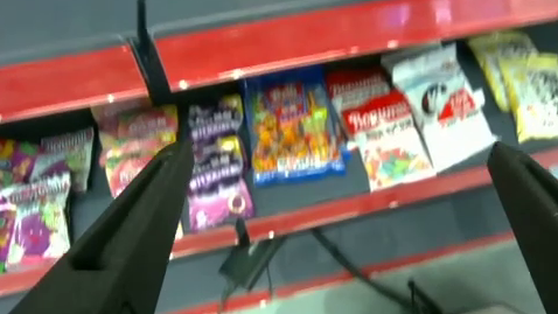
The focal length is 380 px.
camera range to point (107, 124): 784 mm
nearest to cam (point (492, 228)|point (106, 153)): Point (106, 153)
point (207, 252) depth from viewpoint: 1022 mm
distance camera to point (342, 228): 1052 mm
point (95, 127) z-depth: 824 mm
